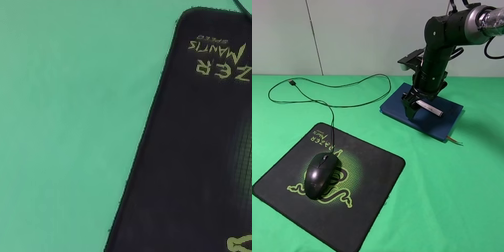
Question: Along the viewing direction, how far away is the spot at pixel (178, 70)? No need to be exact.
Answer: 46 centimetres.

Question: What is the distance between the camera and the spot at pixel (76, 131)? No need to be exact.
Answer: 43 centimetres.

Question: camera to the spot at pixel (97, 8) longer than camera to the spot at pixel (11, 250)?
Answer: Yes.

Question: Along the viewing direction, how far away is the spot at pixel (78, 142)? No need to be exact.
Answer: 42 centimetres.

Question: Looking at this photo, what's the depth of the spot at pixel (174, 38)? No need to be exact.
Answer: 48 centimetres.

